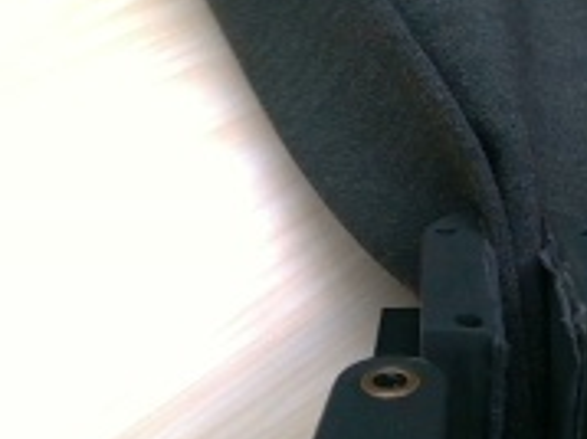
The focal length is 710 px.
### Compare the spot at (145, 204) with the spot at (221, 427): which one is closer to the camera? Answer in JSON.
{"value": "spot at (221, 427)"}

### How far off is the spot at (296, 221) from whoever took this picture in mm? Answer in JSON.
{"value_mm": 151}

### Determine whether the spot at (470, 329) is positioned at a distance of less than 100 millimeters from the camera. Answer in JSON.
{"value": true}

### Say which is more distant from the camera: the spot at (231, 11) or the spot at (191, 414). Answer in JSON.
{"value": "spot at (231, 11)"}

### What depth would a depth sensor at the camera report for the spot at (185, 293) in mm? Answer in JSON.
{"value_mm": 147}

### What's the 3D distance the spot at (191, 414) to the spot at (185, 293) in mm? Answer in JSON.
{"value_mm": 24}

